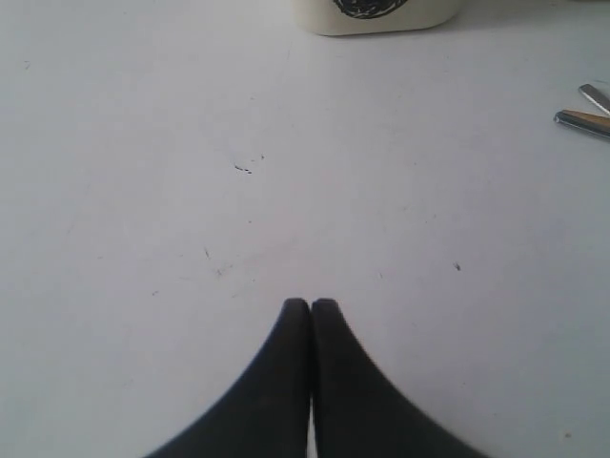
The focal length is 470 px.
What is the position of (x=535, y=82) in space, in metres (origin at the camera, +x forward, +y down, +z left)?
(0.353, -0.093, -0.173)

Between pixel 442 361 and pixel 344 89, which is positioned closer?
pixel 442 361

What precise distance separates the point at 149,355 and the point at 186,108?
0.202 meters

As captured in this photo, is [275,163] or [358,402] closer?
[358,402]

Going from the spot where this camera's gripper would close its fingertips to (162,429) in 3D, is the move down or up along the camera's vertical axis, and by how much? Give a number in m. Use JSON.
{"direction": "down", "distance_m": 0.065}

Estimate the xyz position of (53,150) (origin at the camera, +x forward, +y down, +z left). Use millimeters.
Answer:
(344, -42, 181)

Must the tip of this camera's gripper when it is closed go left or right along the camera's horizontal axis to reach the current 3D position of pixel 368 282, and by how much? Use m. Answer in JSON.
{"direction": "right", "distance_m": 0.033}

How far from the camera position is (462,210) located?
278 mm

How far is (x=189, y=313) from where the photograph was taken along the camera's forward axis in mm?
245

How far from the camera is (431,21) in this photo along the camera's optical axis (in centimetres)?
40.1

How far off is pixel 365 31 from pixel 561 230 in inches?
9.17

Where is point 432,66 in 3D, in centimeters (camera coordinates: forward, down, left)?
(37.6, -11.3, -10.3)

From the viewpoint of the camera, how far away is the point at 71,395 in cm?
22.1

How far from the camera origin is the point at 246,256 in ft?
0.875

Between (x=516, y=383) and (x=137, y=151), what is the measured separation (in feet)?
0.900

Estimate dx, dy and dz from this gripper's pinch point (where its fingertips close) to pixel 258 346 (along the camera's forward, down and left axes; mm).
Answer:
(109, 36, 23)

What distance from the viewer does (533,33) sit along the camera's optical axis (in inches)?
15.55

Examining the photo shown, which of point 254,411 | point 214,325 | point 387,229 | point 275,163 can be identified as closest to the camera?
point 254,411

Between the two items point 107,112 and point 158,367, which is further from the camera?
point 107,112

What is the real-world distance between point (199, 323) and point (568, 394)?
0.566 feet

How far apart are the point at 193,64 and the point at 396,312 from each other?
28.3 centimetres

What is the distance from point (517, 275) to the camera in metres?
0.246

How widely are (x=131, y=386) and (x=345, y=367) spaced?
0.173 meters

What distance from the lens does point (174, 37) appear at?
17.31 inches

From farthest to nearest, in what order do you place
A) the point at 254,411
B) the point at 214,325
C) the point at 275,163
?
1. the point at 275,163
2. the point at 214,325
3. the point at 254,411

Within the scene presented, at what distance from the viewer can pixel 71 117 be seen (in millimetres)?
370

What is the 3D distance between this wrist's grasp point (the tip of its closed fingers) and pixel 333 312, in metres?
0.018
